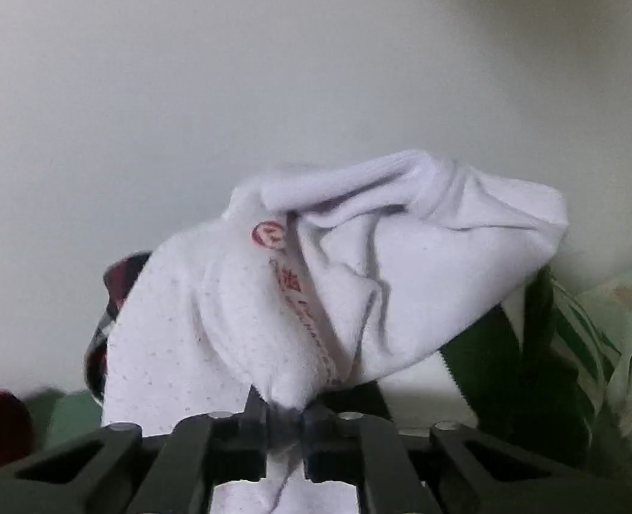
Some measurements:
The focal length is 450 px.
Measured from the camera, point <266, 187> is 20 cm away.
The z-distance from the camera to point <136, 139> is 32 cm.
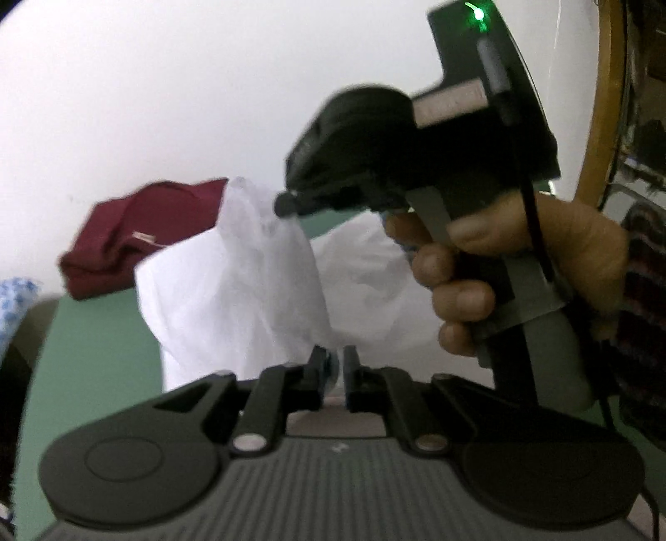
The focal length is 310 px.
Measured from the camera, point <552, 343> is 11 cm away.
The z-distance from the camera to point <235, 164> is 49 cm.
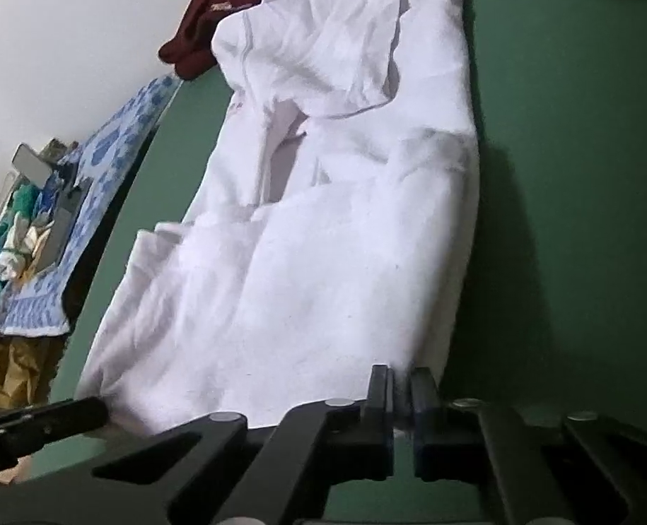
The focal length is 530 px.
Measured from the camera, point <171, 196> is 49 cm away.
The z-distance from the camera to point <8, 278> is 81 cm.
